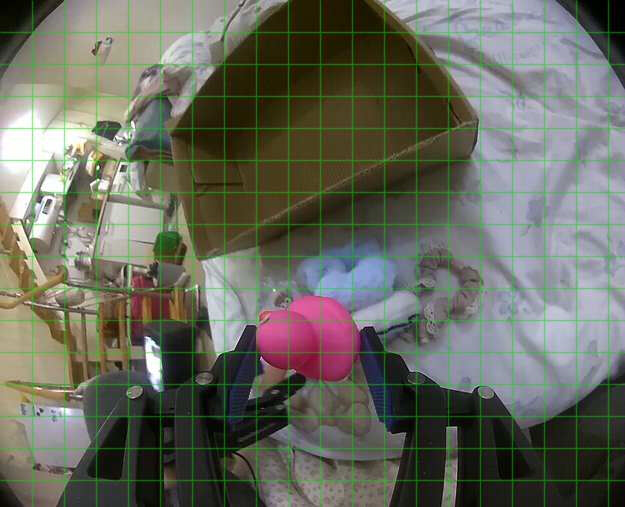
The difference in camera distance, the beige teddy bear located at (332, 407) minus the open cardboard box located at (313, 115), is -0.04 m.
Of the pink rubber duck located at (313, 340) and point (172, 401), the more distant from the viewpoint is the pink rubber duck located at (313, 340).
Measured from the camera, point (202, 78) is 0.71 m away.
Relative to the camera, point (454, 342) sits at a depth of 0.15 m.
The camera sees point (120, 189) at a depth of 2.11 m.
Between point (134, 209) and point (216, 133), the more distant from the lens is point (134, 209).
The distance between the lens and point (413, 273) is 0.19 m.
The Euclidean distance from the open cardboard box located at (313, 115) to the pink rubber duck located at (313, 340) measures 0.25 m.
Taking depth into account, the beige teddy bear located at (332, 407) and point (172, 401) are 0.19 m apart.
